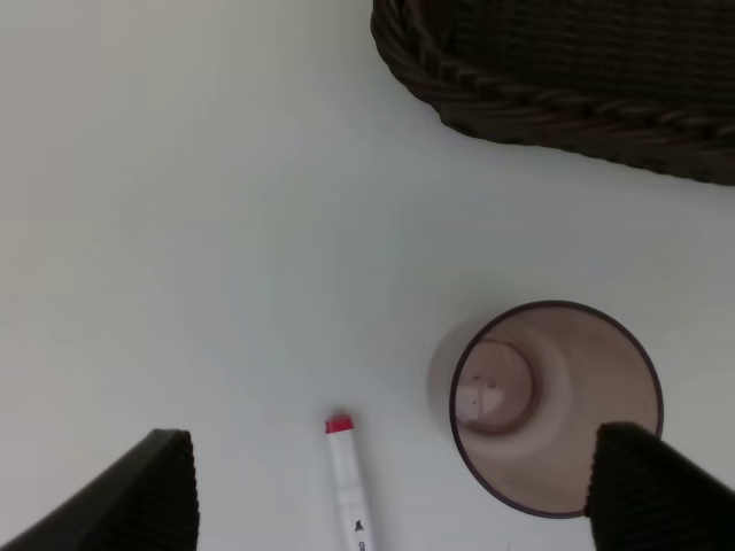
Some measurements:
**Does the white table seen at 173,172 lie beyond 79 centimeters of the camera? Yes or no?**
No

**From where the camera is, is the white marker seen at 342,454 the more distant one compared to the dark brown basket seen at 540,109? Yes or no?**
Yes

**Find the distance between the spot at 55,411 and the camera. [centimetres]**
31.0

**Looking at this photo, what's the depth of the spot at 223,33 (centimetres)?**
32.8

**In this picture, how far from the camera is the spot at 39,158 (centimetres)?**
32.0

